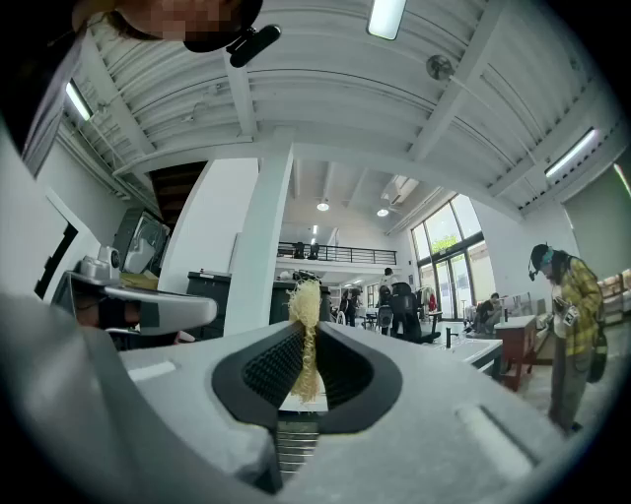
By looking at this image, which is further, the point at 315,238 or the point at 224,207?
the point at 315,238

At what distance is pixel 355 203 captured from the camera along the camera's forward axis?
241.05 inches

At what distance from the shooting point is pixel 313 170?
16.145 ft

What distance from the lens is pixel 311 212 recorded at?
6402 millimetres

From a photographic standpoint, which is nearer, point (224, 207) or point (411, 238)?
point (224, 207)

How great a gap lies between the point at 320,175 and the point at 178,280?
5.203 m

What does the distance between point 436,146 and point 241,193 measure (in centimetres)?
294.3

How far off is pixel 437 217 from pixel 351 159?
17.673ft

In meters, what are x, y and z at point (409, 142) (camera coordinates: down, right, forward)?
(-1.282, 1.157, 1.379)

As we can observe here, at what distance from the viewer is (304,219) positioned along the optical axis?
6390 millimetres

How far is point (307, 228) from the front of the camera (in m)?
6.670

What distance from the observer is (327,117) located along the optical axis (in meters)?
1.253

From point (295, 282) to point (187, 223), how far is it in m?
1.211

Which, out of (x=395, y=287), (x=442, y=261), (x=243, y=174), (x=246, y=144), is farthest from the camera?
(x=442, y=261)

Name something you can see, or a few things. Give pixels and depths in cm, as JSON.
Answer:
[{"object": "scrubber", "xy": [308, 334], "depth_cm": 9.9}]

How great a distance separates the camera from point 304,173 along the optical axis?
16.555ft

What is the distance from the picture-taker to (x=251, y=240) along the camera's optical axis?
0.904 metres

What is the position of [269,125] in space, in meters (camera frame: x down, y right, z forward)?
(-1.388, -0.490, 1.358)
